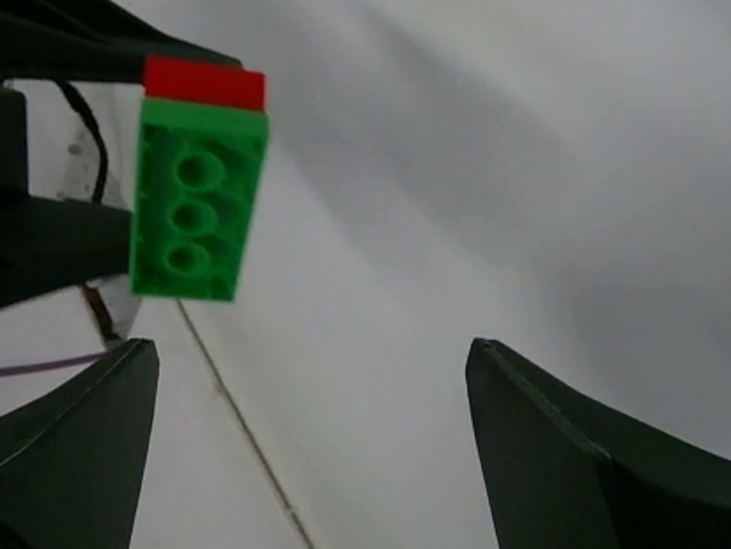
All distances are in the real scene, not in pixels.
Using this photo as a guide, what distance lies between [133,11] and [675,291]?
50.0 cm

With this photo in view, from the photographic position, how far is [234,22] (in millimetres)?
469

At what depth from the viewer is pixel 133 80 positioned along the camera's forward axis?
19.1cm

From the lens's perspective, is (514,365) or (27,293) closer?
(514,365)

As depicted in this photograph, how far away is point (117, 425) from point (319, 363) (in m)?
0.30

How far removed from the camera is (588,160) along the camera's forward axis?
28.8 cm

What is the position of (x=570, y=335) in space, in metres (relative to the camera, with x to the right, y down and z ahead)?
(0.086, 0.025, 0.299)

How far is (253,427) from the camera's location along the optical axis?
475mm

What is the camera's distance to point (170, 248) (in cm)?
19.6

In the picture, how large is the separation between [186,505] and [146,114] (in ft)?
1.45

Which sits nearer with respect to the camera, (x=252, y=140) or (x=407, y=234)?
(x=252, y=140)

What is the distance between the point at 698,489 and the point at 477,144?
0.27 m

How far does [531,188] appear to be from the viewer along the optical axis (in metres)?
0.31

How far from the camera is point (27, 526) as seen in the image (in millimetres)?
81

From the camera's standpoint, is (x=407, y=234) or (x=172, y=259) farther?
(x=407, y=234)

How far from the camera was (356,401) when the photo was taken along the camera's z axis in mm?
399

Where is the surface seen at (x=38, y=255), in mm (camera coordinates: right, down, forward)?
(-97, -5, 199)

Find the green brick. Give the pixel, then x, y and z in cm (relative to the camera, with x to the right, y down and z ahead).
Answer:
(195, 201), at (-4.6, -2.0, 18.4)
